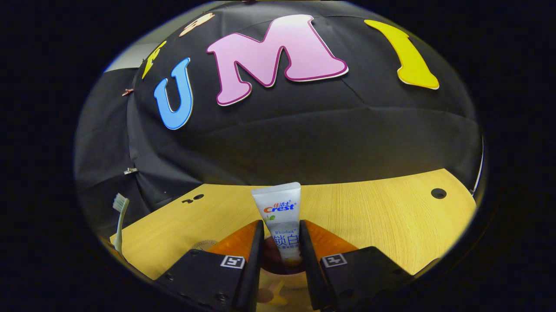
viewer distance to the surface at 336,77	24.9 centimeters.
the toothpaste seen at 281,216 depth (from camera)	10.9 centimeters.
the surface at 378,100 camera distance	24.1 centimeters.
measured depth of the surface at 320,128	32.8 centimeters.
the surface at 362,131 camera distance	29.4 centimeters.
